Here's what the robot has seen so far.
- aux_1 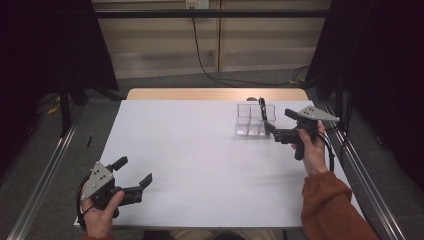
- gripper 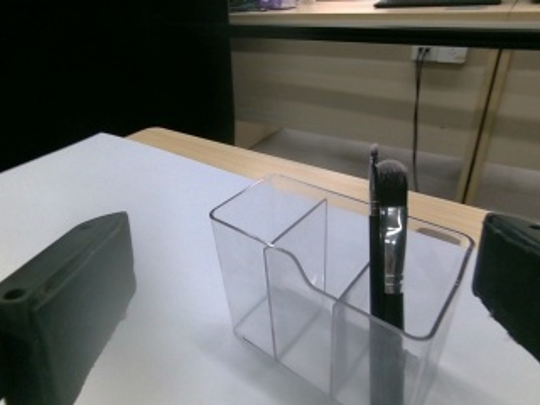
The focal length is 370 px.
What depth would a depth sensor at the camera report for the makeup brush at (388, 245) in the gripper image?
0.190 m.
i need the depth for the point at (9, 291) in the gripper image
0.058 m.
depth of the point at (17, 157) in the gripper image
0.826 m.
